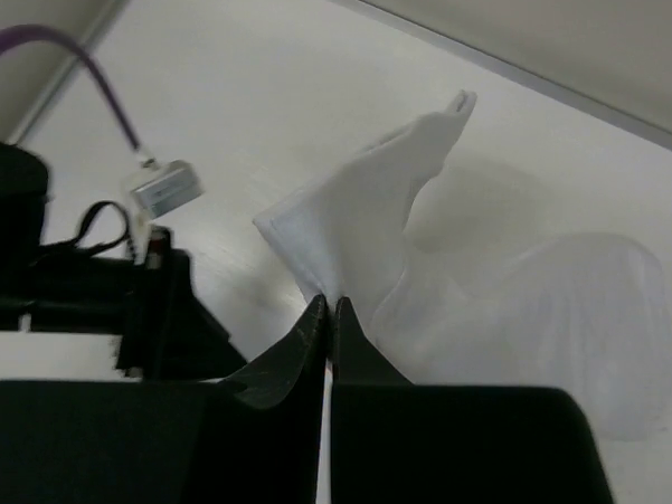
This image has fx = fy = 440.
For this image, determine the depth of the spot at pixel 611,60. 45.6 centimeters.
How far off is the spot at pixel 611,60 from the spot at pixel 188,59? 50.4 centimeters.
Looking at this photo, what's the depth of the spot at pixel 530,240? 49.6 centimeters.
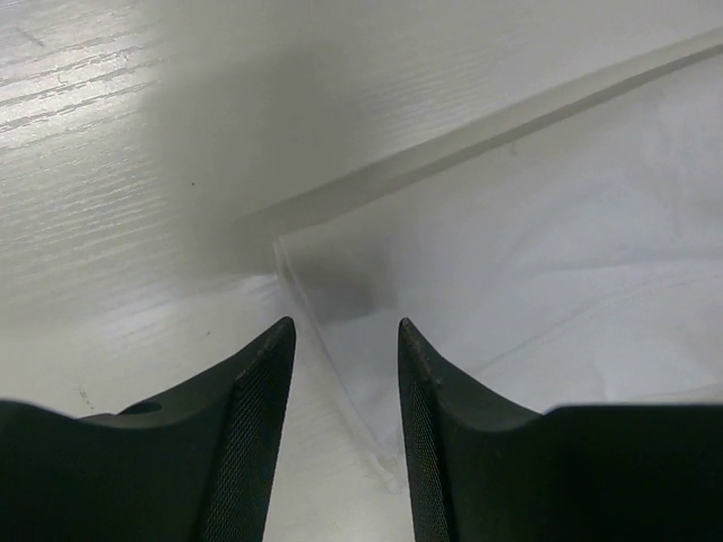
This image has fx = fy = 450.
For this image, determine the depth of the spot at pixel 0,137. 12.1 centimeters.
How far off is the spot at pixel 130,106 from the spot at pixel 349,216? 7.8 centimeters.
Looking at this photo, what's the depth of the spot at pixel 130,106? 12.7 centimeters.
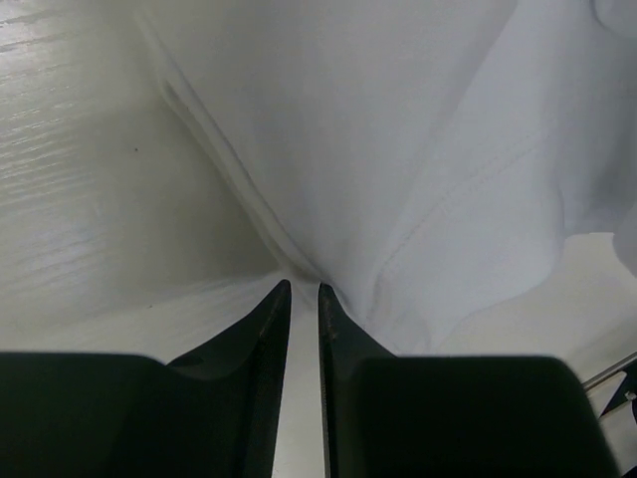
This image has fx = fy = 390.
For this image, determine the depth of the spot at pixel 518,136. 17.5 centimeters.
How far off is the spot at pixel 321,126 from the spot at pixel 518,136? 9.9 centimeters.
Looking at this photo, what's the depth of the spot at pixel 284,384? 19.8 centimeters.
